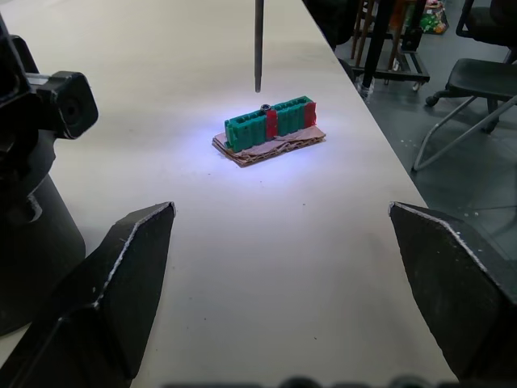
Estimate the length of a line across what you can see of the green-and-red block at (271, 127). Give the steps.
Real size ≈ 1.5 cm
Endpoints: (266, 110), (274, 137)
Apparent size = √((274 - 266)² + (137 - 110)²) = 28 px
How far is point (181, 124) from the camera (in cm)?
17.6
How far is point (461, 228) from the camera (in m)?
0.072
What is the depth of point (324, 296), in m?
0.099
